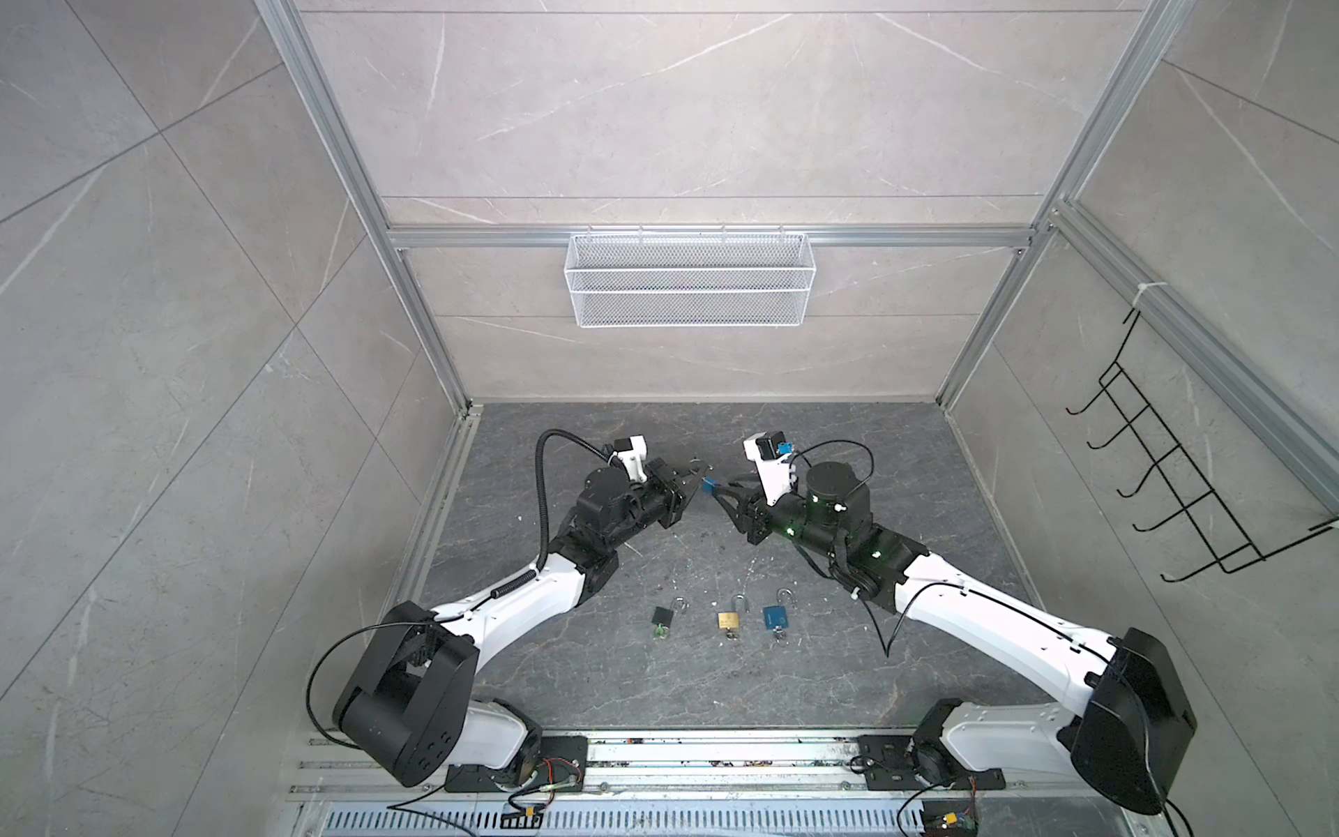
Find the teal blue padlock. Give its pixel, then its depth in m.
(775, 615), 0.887 m
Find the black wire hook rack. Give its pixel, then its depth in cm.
(1231, 549), 59.2 cm
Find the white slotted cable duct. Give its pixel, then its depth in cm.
(334, 819), 71.1 cm
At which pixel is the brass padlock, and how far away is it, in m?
(730, 619), 0.896 m
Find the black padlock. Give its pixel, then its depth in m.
(662, 617), 0.883 m
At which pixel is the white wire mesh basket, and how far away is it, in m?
(607, 289), 0.956 m
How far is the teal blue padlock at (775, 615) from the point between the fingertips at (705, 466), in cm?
30.8
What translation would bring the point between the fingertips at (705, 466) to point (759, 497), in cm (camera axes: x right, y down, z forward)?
6.7, 3.8, -10.9
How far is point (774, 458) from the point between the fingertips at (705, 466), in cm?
16.8
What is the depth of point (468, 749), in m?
0.54
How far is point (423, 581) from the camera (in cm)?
94.7
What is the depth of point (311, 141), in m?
0.78
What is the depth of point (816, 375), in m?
1.22
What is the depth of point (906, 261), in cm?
99.4
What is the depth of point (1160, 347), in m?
0.72
